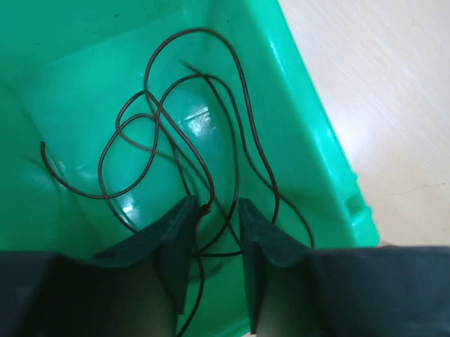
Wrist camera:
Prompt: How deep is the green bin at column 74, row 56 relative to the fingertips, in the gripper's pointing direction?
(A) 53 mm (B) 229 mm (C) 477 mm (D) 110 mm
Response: A

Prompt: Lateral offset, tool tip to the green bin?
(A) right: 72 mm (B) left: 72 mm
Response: B

